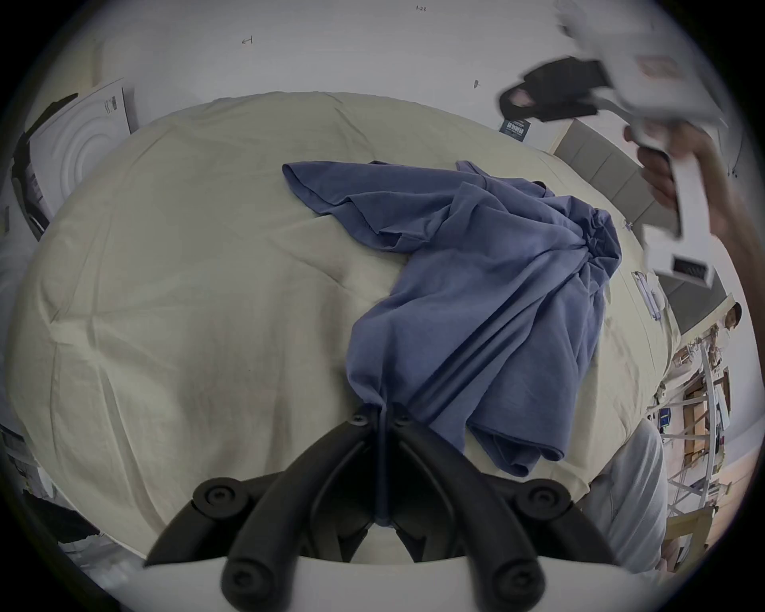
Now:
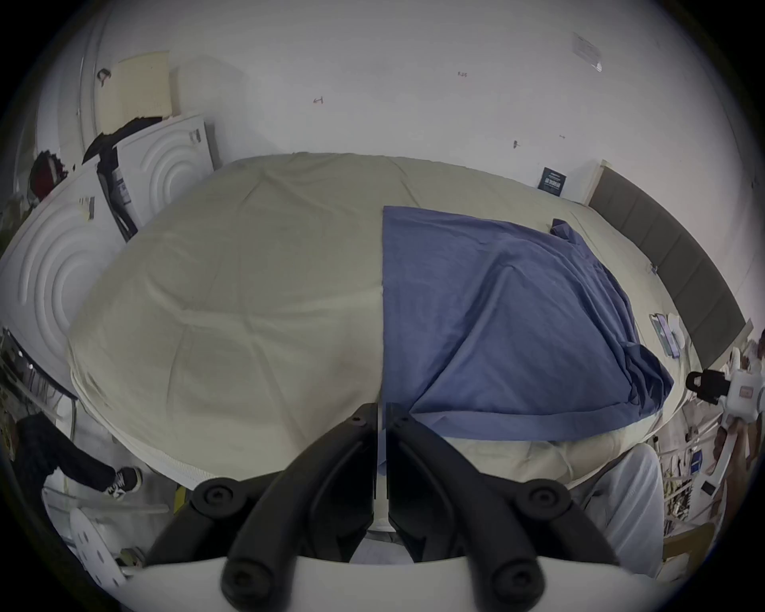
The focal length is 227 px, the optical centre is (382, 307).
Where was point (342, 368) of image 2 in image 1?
[202, 406]
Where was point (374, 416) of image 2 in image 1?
on the gripper
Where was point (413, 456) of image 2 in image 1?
on the gripper
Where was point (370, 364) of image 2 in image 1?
[249, 393]
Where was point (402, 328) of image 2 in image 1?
[311, 310]
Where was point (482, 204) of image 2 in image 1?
[440, 134]
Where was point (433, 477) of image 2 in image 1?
on the gripper
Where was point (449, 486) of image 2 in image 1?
on the gripper
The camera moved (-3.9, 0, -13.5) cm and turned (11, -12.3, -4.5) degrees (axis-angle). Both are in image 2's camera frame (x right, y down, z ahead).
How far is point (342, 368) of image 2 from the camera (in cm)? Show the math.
In image 1: (202, 406)
Lens distortion: too large to triangulate
Depth ~ 23.3 cm
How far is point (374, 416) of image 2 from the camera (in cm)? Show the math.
In image 1: it moves with the camera, so can't triangulate
Depth ~ 9.7 cm
